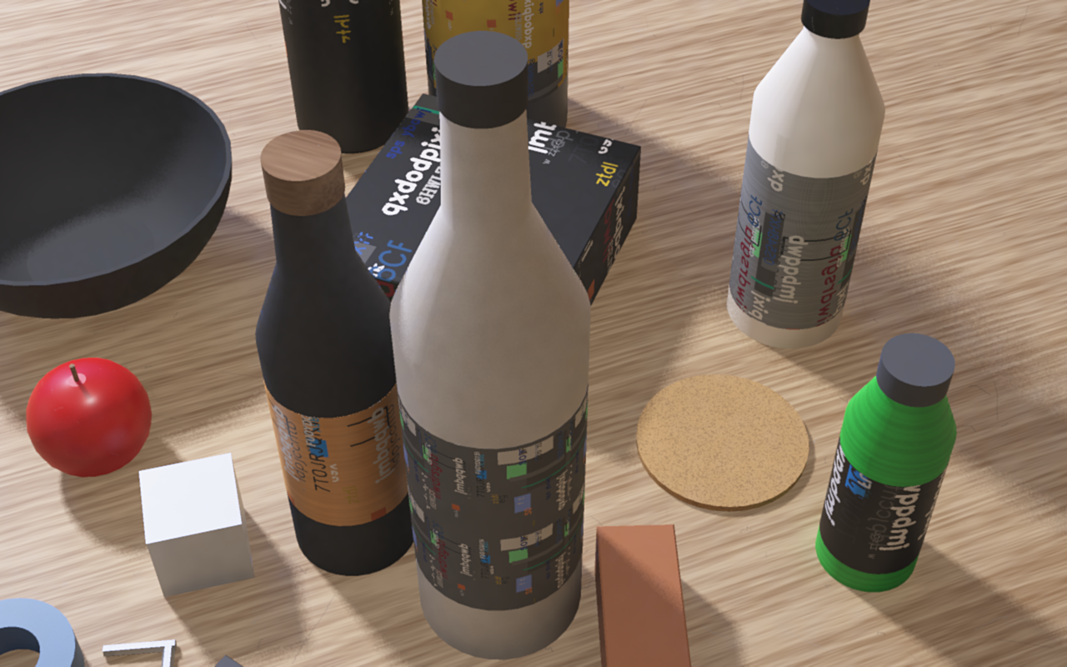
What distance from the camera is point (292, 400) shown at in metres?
0.60

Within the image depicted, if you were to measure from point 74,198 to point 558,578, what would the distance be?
41.6 centimetres

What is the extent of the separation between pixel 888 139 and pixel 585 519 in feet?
1.16

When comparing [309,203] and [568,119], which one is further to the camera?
[568,119]

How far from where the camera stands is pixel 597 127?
0.92 meters

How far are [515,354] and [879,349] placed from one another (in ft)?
1.09

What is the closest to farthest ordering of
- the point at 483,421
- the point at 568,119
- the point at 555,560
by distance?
the point at 483,421 < the point at 555,560 < the point at 568,119

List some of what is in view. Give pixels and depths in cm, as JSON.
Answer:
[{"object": "block", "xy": [196, 524], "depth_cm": 65.7}, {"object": "bottle", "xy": [806, 181], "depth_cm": 70.5}]

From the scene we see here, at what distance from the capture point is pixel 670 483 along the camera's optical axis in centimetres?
72.1

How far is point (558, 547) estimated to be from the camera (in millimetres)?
613

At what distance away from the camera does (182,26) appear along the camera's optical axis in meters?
1.00

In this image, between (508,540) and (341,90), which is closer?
(508,540)

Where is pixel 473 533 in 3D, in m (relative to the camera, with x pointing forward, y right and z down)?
(0.589, -0.024, 0.081)

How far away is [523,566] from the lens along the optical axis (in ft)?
1.99

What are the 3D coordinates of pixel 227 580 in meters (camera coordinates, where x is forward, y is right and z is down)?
(0.684, -0.144, 0.116)

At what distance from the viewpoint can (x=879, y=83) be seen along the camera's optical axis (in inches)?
37.60

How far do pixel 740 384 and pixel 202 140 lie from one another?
34.2cm

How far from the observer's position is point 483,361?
0.52 metres
